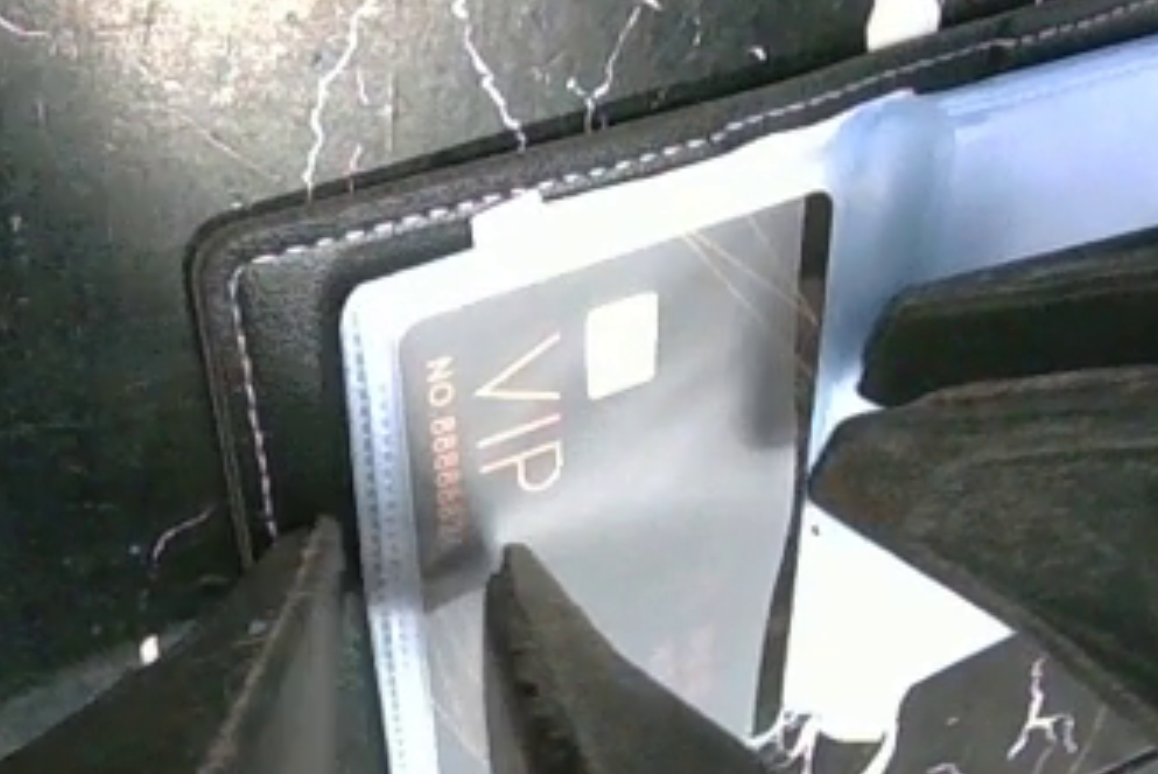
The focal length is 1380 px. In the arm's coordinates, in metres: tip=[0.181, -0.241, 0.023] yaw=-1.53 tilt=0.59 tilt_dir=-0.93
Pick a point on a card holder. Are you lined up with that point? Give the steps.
Card holder: pixel (281, 267)
Where the gripper would land: (383, 539)
Gap right in the picture ≈ -0.009 m
Gap up in the picture ≈ 0.033 m
Picture right, in the arm's axes = (cos(yaw), sin(yaw)) = (cos(-1.53), sin(-1.53)) = (0.041, -0.999)
Picture up, in the arm's axes = (-sin(yaw), cos(yaw)) = (0.999, 0.041)
Move = gap right × picture right + gap up × picture up = -0.009 × (0.041, -0.999) + 0.033 × (0.999, 0.041) = (0.033, 0.010) m
Target = tip + move = (0.181, -0.241) + (0.033, 0.010) = (0.214, -0.231) m
Length of the move = √(0.033² + 0.010²) = 0.034 m
Lined up (within 0.02 m)? 0.034 ≥ 0.02, so no
